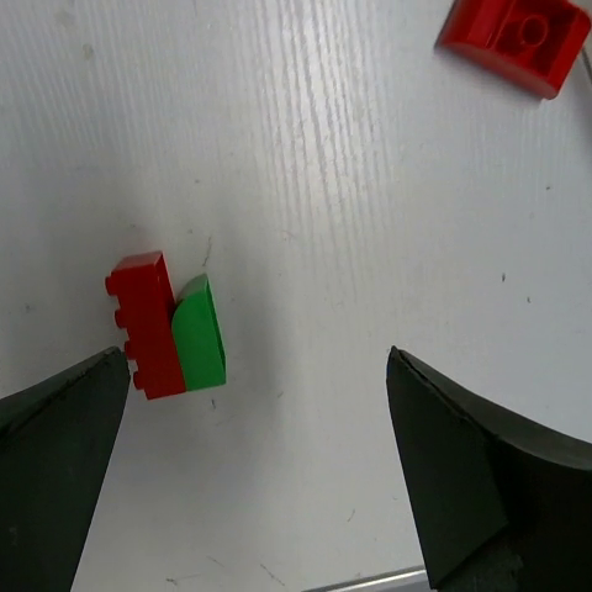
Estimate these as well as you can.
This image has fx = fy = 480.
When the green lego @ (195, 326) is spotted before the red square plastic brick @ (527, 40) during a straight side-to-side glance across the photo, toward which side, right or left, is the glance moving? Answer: Right.
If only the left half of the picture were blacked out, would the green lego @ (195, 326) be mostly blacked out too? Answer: Yes.
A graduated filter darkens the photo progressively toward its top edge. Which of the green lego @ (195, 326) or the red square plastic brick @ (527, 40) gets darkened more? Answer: The red square plastic brick.
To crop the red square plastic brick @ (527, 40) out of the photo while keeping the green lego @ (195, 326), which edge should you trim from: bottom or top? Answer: Top.
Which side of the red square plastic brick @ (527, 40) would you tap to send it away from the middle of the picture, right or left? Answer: Left.
